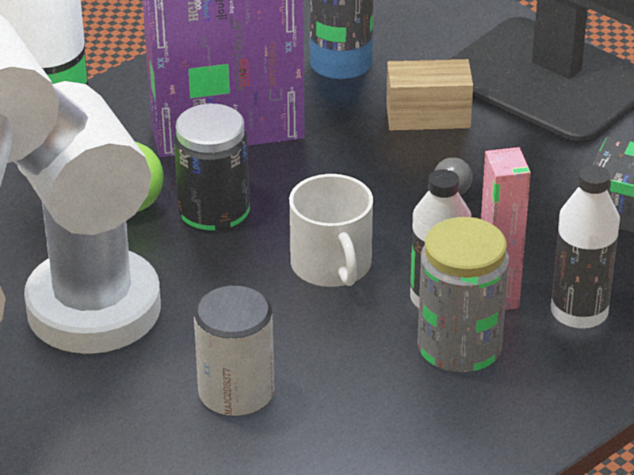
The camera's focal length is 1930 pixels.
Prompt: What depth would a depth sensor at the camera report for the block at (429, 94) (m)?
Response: ~2.20 meters

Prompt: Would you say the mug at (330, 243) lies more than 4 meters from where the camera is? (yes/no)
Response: No

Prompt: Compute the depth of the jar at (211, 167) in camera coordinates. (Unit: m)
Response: ~2.03 meters

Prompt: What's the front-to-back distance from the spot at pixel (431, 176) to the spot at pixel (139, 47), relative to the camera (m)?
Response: ~2.03 meters

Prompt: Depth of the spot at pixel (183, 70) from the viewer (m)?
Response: ~2.13 meters

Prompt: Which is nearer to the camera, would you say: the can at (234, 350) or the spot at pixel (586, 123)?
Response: The can at (234, 350)

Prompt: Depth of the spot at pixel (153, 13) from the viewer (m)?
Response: ~2.07 meters

